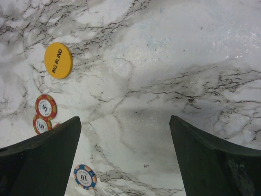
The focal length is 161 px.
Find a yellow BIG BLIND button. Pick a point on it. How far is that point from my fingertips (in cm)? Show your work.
Where the fingertips would meet: at (125, 119), depth ~ 14.9 cm
Yellow BIG BLIND button: at (58, 60), depth ~ 21.2 cm
Forward = object depth - fingertip depth = 21.2 - 14.9 = 6.3 cm
Right of the fingertips ~ -9.1 cm
Down from the fingertips ~ -7.0 cm
Distance = sqrt(forward**2 + right**2 + down**2) = sqrt(6.3**2 + (-9.1)**2 + (-7.0)**2) = 13.1 cm
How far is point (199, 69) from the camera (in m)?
0.152
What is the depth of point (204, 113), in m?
0.157
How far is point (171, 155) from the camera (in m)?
0.179
